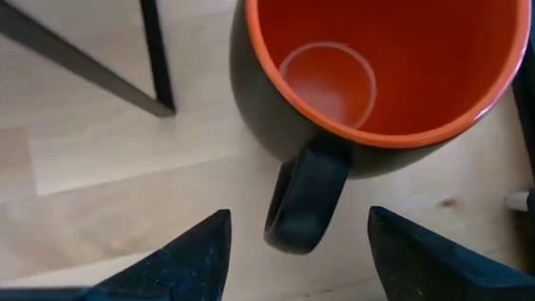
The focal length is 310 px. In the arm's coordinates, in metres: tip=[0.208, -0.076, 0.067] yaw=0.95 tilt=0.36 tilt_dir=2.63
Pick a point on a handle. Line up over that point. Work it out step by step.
Handle: at (313, 175)
Going straight down, the gripper lands at: (302, 222)
Gap right in the image ≈ 0.003 m
Gap up in the image ≈ 0.017 m
Image right, in the arm's axes = (cos(yaw), sin(yaw)) = (cos(0.95), sin(0.95)) = (0.582, 0.813)
Image up, in the arm's axes = (-sin(yaw), cos(yaw)) = (-0.813, 0.582)
Move = gap right × image right + gap up × image up = 0.003 × (0.582, 0.813) + 0.017 × (-0.813, 0.582) = (-0.012, 0.012) m
Goal = tip + move = (0.208, -0.076) + (-0.012, 0.012) = (0.196, -0.064) m
Length of the move = √((-0.012)² + 0.012²) = 0.017 m
Lined up before moving (within 0.02 m)? 0.017 < 0.02, so yes
